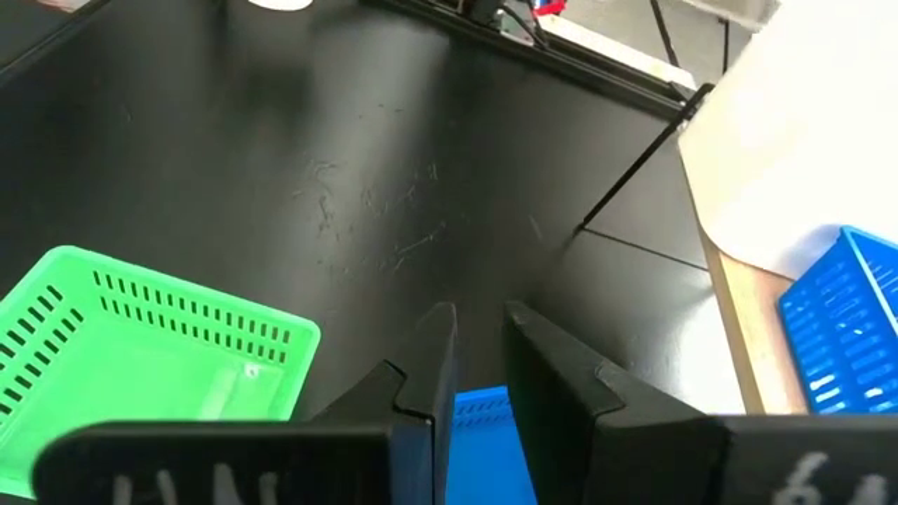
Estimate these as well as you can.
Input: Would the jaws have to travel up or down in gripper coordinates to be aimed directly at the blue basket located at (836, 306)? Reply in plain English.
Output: To aim directly at the blue basket located at (836, 306), the end effector must shift, in its own frame, down.
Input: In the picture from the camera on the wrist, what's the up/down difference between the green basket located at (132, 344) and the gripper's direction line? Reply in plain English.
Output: 3.7 inches down in the tool frame.
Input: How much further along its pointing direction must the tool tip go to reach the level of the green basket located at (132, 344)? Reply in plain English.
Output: The green basket located at (132, 344) is 5.7 inches ahead.
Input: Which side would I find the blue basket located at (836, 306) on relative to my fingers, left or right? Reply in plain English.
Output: Pretty sure it's right.
